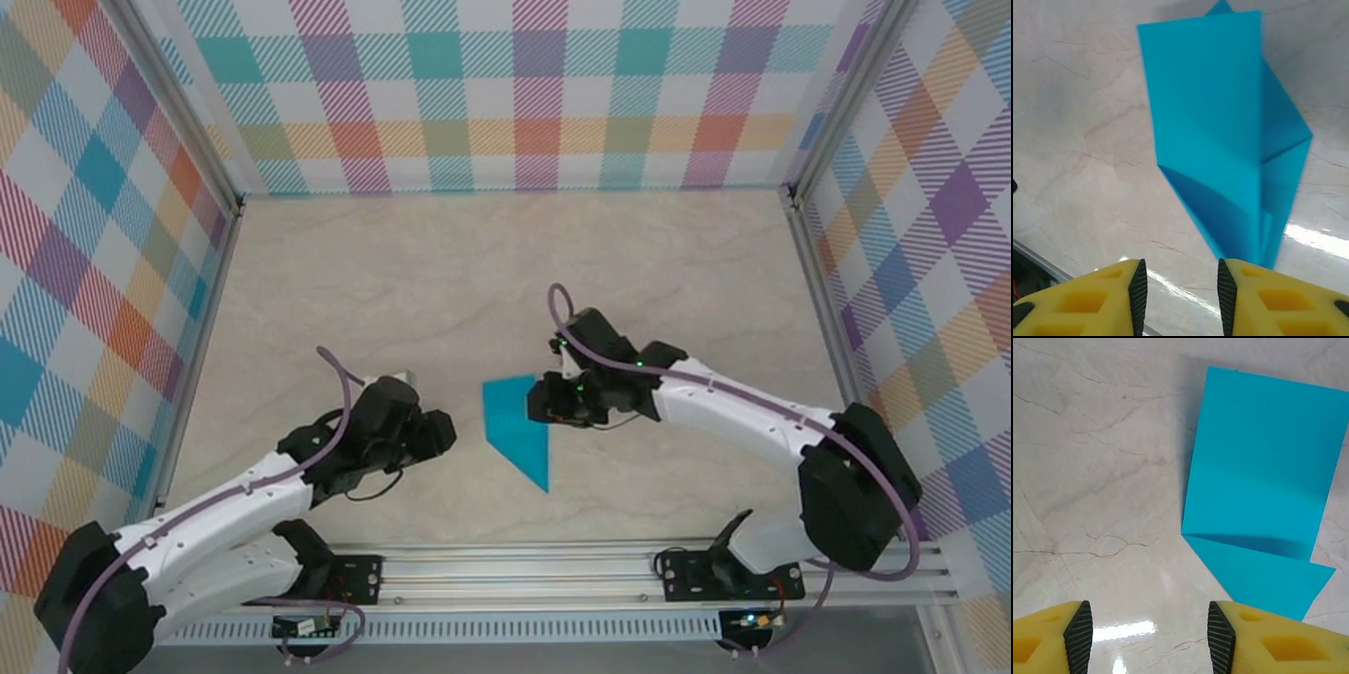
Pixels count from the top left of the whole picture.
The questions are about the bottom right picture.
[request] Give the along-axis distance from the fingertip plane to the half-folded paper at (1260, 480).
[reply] The axial distance from the jaws to the half-folded paper at (1260, 480) is 10.9 centimeters.
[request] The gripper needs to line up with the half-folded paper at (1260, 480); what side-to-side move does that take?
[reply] The side-to-side move that centers the gripper on the half-folded paper at (1260, 480) is 6.9 centimeters right.
